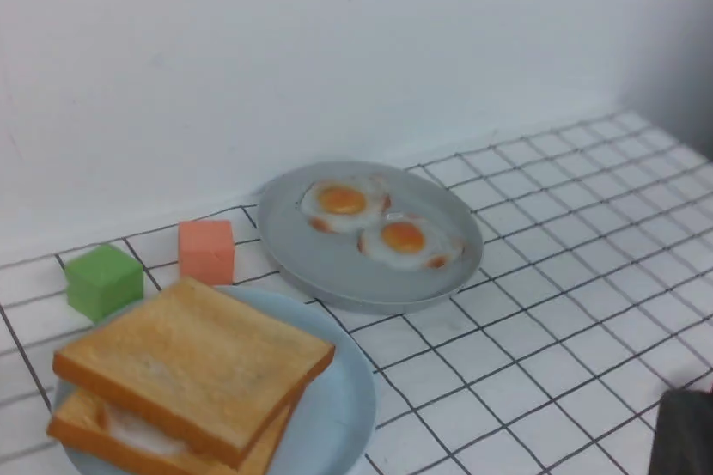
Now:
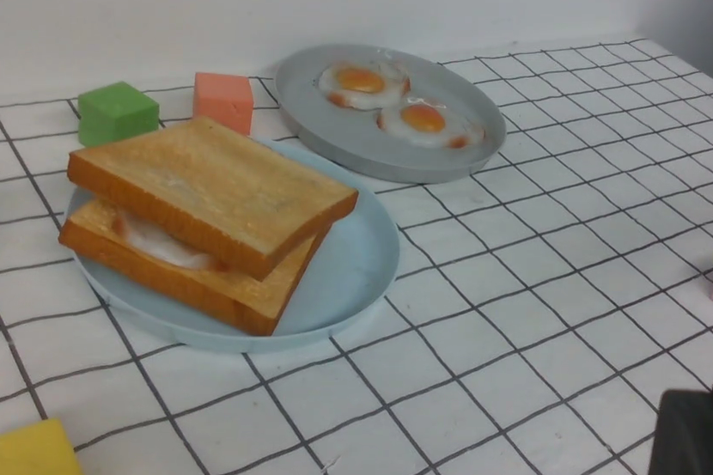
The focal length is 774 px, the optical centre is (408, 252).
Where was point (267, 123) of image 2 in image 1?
[250, 258]
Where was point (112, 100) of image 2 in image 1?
[97, 267]
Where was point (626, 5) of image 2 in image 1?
[605, 91]
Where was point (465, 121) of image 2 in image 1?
[443, 235]
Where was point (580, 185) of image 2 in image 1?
[558, 297]
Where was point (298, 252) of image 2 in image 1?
[276, 421]
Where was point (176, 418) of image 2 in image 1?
out of view
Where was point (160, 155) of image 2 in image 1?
[141, 338]
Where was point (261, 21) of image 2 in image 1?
[242, 158]
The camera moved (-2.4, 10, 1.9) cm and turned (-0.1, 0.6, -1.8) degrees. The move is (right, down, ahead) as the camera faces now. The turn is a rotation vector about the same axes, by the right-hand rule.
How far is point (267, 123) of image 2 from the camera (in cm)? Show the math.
In image 1: (250, 258)
Lens distortion: small
Corrected for the turn = (250, 258) rotated by (0.1, -0.6, 1.8) degrees = (241, 252)
Parallax in y = 252 - 123 = 129 px
Pixels from centre = 252 - 252 = 0 px
Depth = (focal length * move down - pixels from centre * move ahead) / parallax = (774 * 10 - 0 * 1.9) / 129 = (7740 - 0) / 129 = 7740 / 129 = 60.0 cm
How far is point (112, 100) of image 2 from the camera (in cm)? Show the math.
In image 1: (97, 267)
Lens distortion: small
Corrected for the turn = (97, 267) rotated by (0.1, -0.6, 1.8) degrees = (87, 256)
Parallax in y = 256 - 100 = 156 px
Pixels from centre = 256 - 252 = 4 px
Depth = (focal length * move down - pixels from centre * move ahead) / parallax = (774 * 10 - 4 * 1.9) / 156 = (7740 - 7.6) / 156 = 7732.4 / 156 = 49.6 cm
